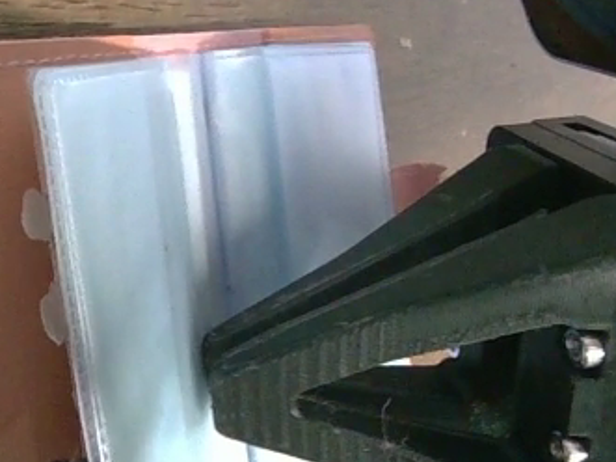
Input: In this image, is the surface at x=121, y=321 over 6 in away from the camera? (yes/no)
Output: no
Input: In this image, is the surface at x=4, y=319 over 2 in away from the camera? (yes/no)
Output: yes
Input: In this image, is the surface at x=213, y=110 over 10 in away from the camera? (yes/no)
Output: no
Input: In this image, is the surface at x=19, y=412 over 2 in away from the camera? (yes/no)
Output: yes
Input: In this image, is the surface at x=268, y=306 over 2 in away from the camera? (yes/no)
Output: yes
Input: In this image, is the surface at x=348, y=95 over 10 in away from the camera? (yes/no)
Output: no
